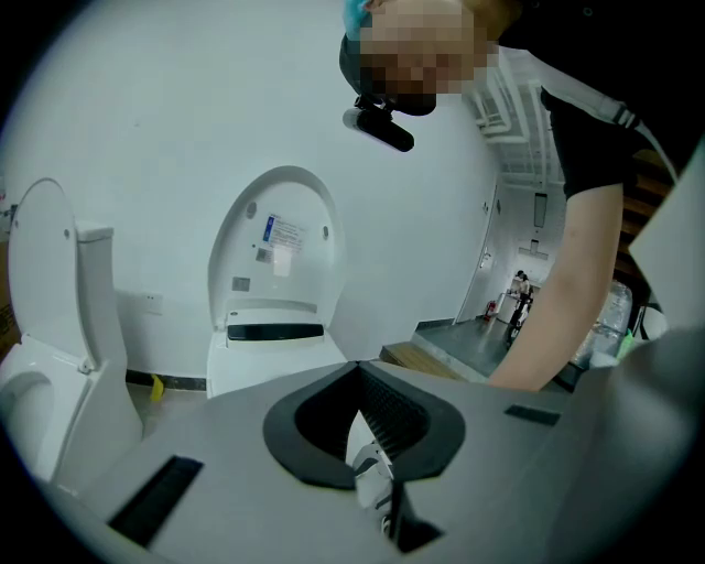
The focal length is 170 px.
please estimate depth for the spot at pixel [431, 218]
Measure in mm. Digits only.
1027
depth from camera for the spot at pixel [378, 323]
Measure in mm. Digits only.
1048
What's the camera's distance to the spot at pixel [476, 193] (mm)? Digits only.
1336
Which has the larger distance to the camera, the spot at pixel [313, 238] or the spot at pixel [452, 364]?
spot at pixel [452, 364]
Report the depth difference of the spot at pixel [480, 344] with respect to the spot at pixel [205, 328]. Measure in mm. Digits only.
955
Estimate the true distance between the spot at pixel [476, 193] and the spot at pixel [205, 328]. Measure in mm. Digits only.
2256
